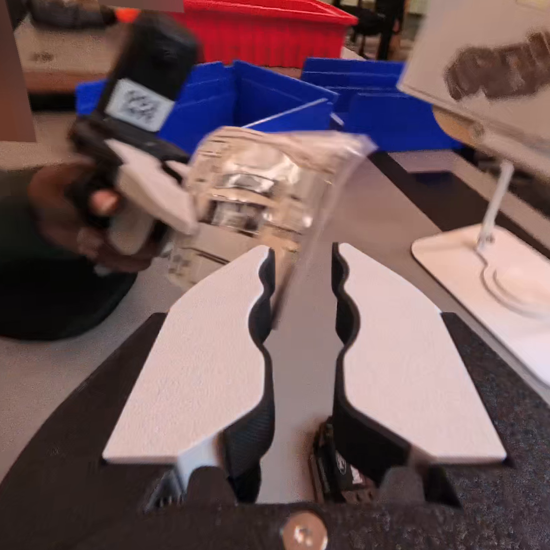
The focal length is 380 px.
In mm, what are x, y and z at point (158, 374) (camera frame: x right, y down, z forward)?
(-24, 20, 80)

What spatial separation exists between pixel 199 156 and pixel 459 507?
21.0 cm

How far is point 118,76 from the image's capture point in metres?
0.276

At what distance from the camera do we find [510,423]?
6.5cm

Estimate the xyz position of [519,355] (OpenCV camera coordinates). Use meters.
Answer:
(0.233, 0.076, 0.338)

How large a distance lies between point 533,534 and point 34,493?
0.074 m

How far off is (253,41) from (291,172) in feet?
2.315

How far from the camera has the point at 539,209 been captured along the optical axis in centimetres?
196.2

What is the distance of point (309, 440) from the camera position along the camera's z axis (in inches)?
10.65

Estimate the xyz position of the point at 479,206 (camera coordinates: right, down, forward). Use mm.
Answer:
(316, -106, 551)

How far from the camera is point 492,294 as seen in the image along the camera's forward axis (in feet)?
1.302

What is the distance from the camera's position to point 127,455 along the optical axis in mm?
66

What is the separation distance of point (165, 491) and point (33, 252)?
30.7 cm

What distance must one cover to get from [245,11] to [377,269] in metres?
0.757

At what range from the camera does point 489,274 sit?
417 millimetres

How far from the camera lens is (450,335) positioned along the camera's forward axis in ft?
0.277

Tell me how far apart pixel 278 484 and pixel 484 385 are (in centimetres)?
21.3

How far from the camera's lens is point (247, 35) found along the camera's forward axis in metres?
0.731
